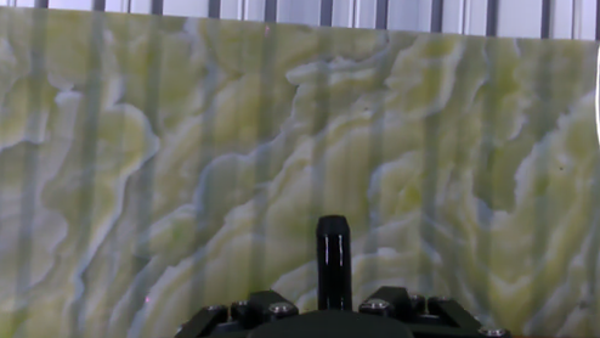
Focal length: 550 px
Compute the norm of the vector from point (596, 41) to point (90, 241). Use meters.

0.389m.

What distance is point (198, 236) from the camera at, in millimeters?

394mm.

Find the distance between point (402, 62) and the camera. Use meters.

0.392m.

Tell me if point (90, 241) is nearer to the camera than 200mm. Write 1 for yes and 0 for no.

0

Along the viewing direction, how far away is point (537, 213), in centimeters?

38.8cm.

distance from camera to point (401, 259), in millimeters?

391mm.

